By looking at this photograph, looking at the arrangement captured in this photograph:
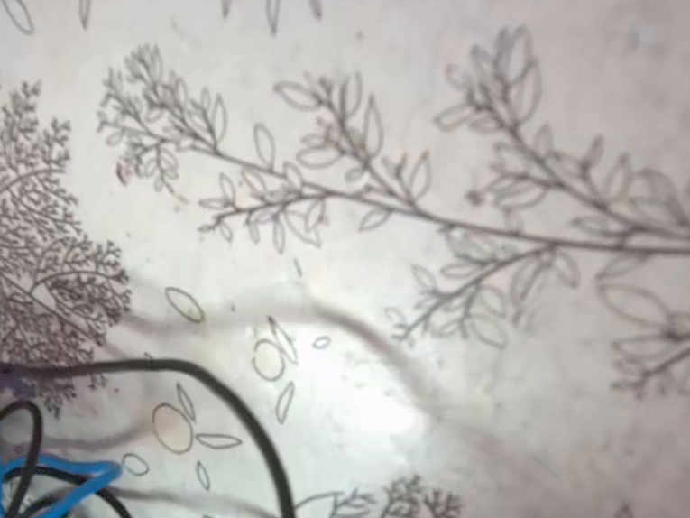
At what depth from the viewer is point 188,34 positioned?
0.281 feet

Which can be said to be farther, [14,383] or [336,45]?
[14,383]

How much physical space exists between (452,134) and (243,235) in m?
0.03

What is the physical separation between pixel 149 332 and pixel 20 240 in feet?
0.11

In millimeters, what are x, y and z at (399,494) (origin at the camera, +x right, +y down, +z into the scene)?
(8, 32, 86)

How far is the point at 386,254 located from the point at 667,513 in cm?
4.3

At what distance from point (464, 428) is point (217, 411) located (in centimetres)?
4.0

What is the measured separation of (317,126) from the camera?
8.0 cm

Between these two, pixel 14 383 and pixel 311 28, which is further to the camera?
pixel 14 383

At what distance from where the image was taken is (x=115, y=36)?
3.56 inches

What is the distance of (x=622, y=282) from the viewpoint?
70 mm

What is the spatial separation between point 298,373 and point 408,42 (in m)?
0.04

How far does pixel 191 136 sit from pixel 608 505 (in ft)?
0.23

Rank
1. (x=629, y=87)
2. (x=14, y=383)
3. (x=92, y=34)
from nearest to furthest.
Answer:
(x=629, y=87) → (x=92, y=34) → (x=14, y=383)

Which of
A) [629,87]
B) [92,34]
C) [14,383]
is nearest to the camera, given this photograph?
[629,87]

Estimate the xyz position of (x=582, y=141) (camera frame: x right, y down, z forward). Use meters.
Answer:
(0.024, -0.011, 0.069)

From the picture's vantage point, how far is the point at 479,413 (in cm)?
7.9

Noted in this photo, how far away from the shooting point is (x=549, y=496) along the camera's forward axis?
77 millimetres

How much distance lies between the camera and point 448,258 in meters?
0.08

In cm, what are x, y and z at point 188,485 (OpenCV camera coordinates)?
(-2.8, 3.8, 10.3)

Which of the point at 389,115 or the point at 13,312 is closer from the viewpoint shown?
the point at 389,115

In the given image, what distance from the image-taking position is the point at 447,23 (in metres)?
0.07

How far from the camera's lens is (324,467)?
90 mm
